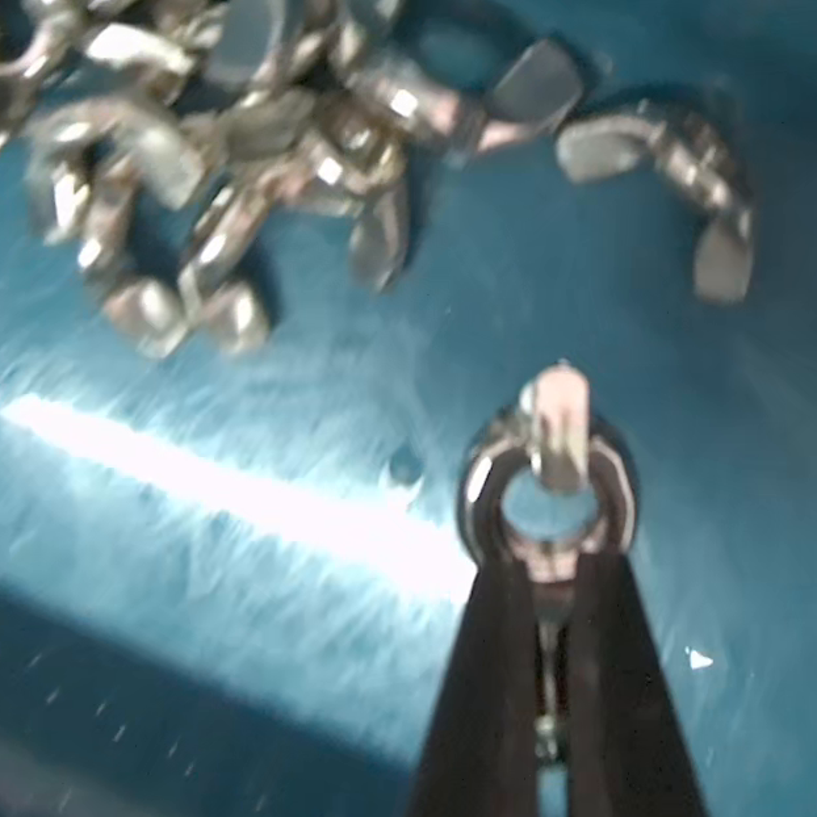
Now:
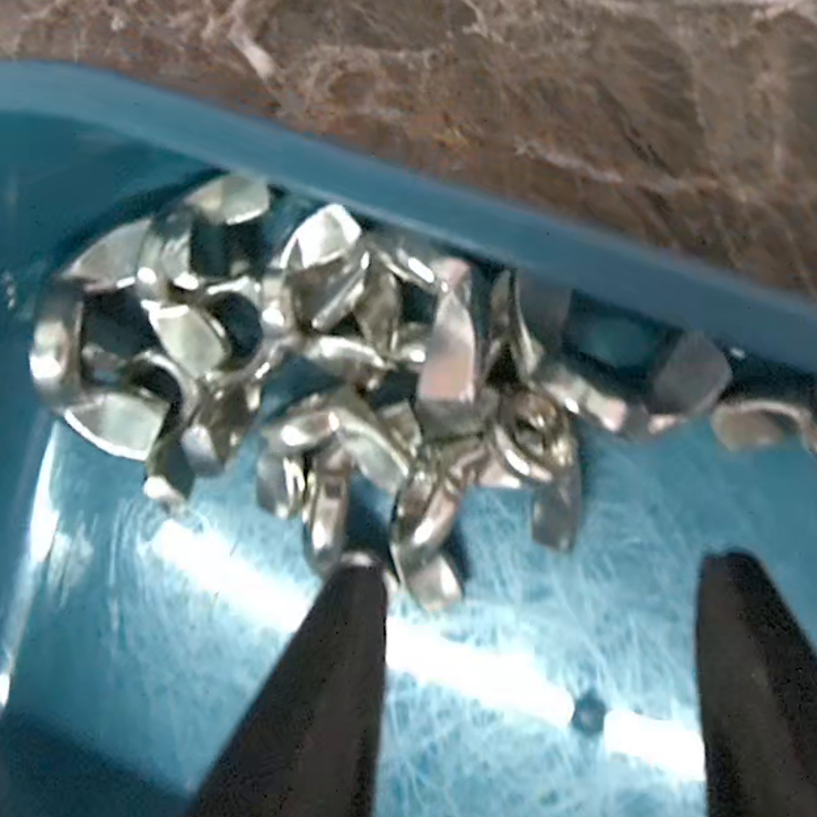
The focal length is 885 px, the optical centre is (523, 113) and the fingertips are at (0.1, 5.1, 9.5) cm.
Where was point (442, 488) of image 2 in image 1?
[241, 201]
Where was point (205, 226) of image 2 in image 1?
out of view
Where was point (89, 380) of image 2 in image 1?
out of view
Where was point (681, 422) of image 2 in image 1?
[523, 138]
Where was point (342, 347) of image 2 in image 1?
[133, 48]
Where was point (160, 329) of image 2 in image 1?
out of view
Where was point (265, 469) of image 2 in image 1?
[34, 180]
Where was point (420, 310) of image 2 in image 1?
out of view
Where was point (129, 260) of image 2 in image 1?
out of view
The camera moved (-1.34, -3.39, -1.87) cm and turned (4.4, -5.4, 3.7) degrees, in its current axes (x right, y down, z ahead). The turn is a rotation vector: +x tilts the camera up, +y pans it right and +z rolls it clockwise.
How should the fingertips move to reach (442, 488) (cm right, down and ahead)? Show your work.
In image 1: (241, 201)
Lens distortion: small, but non-square pixels can throw off triangulation
Depth ≈ 14.8 cm
Right of the camera ≈ -1.4 cm
Down from the camera ≈ 5.9 cm
Offset = (right, down, depth) - fingertips = (-1.4, 5.9, 14.8) - (0.1, 5.1, 9.5) = (-1.5, 0.8, 5.3) cm
Would closing now pinch that exact spot? no
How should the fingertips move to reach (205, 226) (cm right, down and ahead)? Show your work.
In image 1: out of view, so can't triangulate
Depth ≈ 15.2 cm
Right of the camera = (x - centre x) · depth / focal length = (205 - 523) · 15.2 / 885 = -5.5 cm
Down from the camera = (y - centre y) · depth / focal length = (226 - 113) · 15.2 / 885 = 1.9 cm
Offset = (right, down, depth) - fingertips = (-5.5, 1.9, 15.2) - (0.1, 5.1, 9.5) = (-5.6, -3.2, 5.7) cm
Would closing now pinch that exact spot? no
